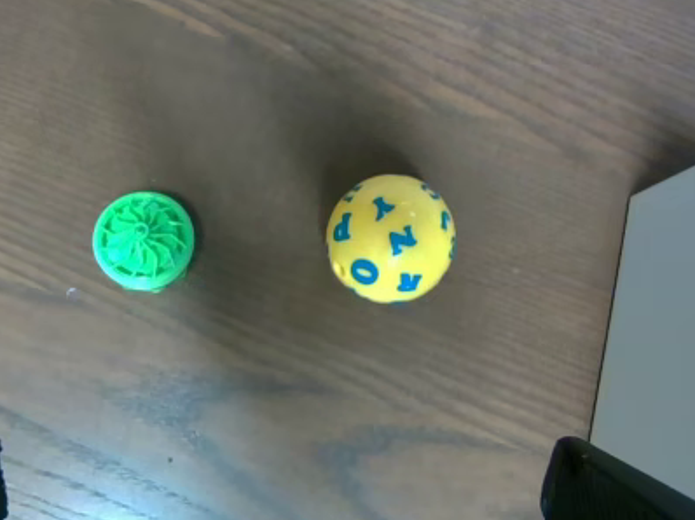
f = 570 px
Sliding the green ridged toy toward the yellow ball? Push it right or left, as the camera sees it?
Answer: Right
Is the gripper's horizontal pixel coordinate smaller or larger than the green ridged toy's, when x is measured from the left edge of the camera image?
Answer: Larger
